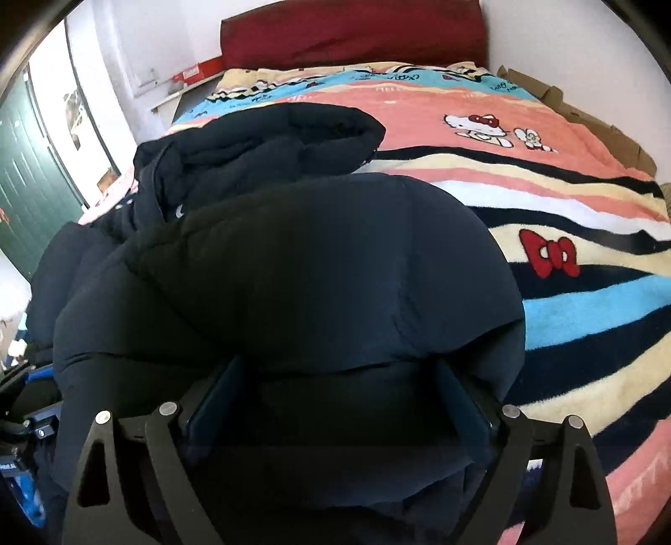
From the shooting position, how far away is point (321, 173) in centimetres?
25.9

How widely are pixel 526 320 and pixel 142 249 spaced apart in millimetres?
245

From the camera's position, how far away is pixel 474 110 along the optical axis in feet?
1.582

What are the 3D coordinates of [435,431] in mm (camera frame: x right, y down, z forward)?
(36, 56, 82)

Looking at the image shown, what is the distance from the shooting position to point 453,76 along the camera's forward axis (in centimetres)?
71.3

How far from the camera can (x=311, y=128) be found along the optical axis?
283 mm

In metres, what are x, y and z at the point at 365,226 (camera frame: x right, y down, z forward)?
(0.009, -0.021, 0.092)

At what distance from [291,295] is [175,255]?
5.9 centimetres

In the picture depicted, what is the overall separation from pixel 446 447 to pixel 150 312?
14.0cm

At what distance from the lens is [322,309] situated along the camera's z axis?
0.304ft

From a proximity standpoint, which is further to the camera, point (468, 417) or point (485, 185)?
point (485, 185)

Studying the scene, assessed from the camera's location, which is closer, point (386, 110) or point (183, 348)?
point (183, 348)

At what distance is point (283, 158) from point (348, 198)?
0.190 meters

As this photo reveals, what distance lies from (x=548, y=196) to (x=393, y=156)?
0.230 m

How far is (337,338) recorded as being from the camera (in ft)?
0.305

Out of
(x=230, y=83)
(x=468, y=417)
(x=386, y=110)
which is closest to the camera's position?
(x=468, y=417)

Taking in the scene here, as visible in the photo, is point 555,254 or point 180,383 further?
point 555,254

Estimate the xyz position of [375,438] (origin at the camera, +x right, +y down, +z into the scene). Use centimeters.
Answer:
(1.3, 5.6, 8.2)

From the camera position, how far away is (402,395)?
9.1 cm

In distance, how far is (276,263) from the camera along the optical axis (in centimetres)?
9.5

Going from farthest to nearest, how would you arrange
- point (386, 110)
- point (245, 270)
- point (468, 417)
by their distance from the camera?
point (386, 110)
point (245, 270)
point (468, 417)

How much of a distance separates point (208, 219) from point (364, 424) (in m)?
0.107

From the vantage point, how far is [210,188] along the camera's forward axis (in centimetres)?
25.1
